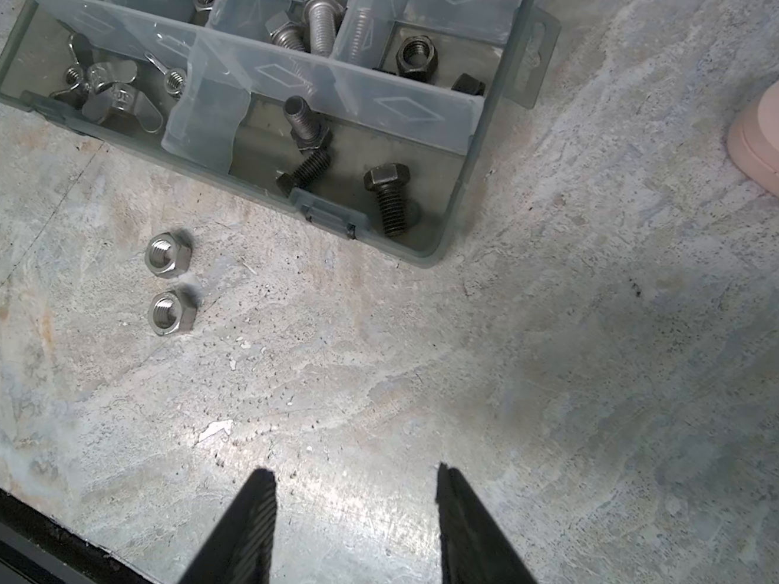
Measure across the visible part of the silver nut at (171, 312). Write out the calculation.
True span ≈ 2.8 cm
Edge pixels: (150, 316), (196, 308)
Span in pixels = √((196 − 150)² + (316 − 308)²) = 47 px
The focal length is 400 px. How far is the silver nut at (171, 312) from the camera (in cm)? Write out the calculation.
Depth = focal length × true span ÷ span in pixels = 400 × 2.8 ÷ 47 = 23.8 cm
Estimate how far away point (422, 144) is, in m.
0.225
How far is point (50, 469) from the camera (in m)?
0.250
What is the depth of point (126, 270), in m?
0.262
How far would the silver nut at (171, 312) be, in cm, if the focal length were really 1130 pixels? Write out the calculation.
Depth = focal length × true span ÷ span in pixels = 1130 × 2.8 ÷ 47 = 67.3 cm
